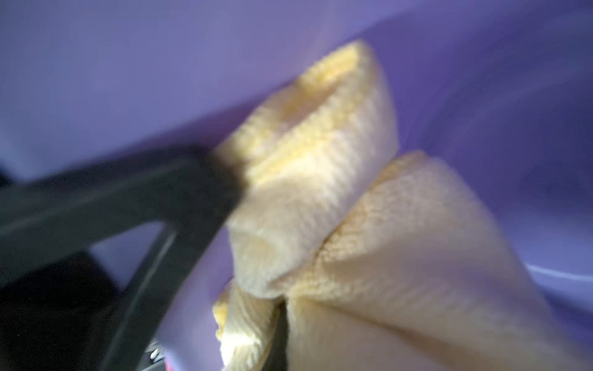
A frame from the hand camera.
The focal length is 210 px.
Find the distance between the spot at pixel [427, 194] and the cloth at [320, 192]. In m, please. Round it. 0.03 m
Could you work out the distance between the spot at pixel [259, 192] and the spot at pixel [297, 358] in m? Round it. 0.05 m
What's the camera's distance to the cloth at [320, 192] in m? Round it. 0.05 m
How far into the scene is the spot at pixel [427, 194], counting from the camera in m? Round it. 0.06 m
Depth to the spot at pixel [281, 340], please. In m, please. Round it. 0.07 m
From the camera, how far is the spot at pixel [259, 192] in m? Round it. 0.06 m
The spot at pixel [123, 283] — depth in m? Round it. 0.06 m
Camera-to-spot at pixel [68, 348] range in m? Round it. 0.05 m
